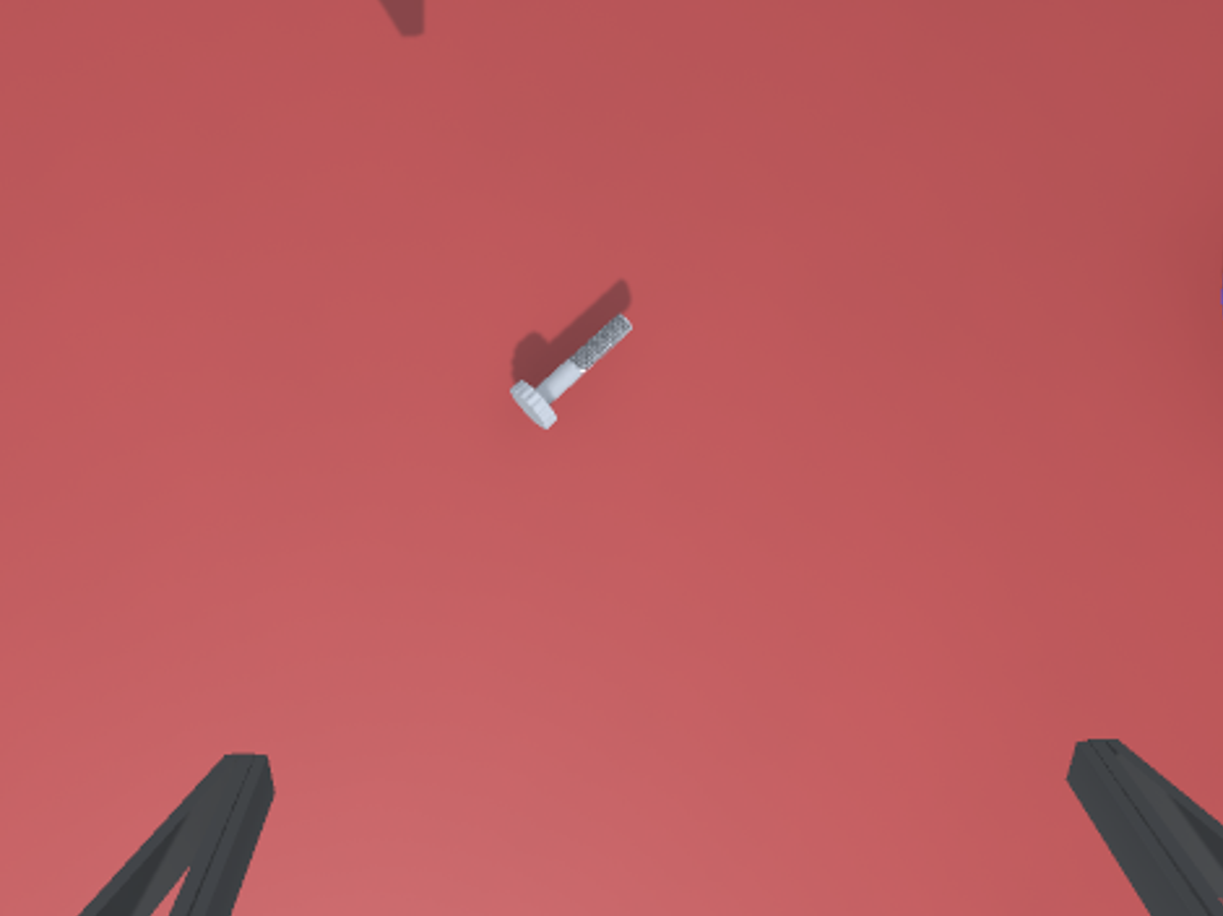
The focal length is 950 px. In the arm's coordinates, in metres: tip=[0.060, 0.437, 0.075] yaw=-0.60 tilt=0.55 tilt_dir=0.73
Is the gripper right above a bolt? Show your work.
Bolt: pixel (568, 373)
Going straight down, the gripper lands at: (549, 635)
Offset right in the picture ≈ 0.004 m
Offset up in the picture ≈ 0.058 m
Picture right, in the arm's axes = (cos(yaw), sin(yaw)) = (cos(-0.60), sin(-0.60)) = (0.825, -0.565)
Picture up, in the arm's axes = (-sin(yaw), cos(yaw)) = (0.565, 0.825)
Move = offset right * picture right + offset up * picture up = 0.004 * (0.825, -0.565) + 0.058 * (0.565, 0.825) = (0.036, 0.046) m
Target = tip + move = (0.060, 0.437) + (0.036, 0.046) = (0.096, 0.483) m
Length of the move = sqrt(0.036^2 + 0.046^2) = 0.058 m
Lined up (within 0.02 m)? 0.058 >= 0.02, so no
